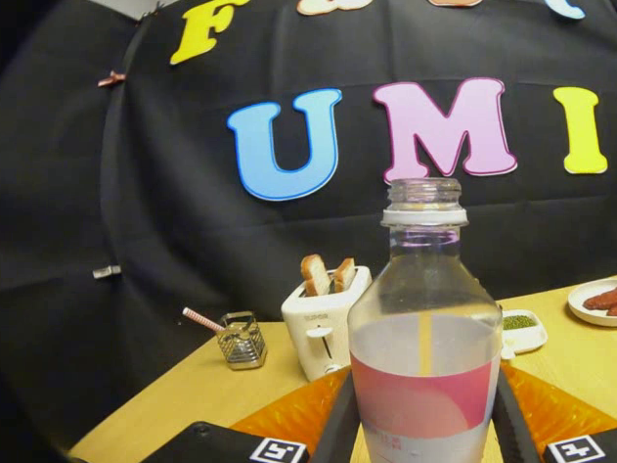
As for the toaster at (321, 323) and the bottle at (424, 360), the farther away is the toaster.
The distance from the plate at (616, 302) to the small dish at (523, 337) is 231 mm.
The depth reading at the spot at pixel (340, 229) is 786 mm.
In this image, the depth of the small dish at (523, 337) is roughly 422 mm.
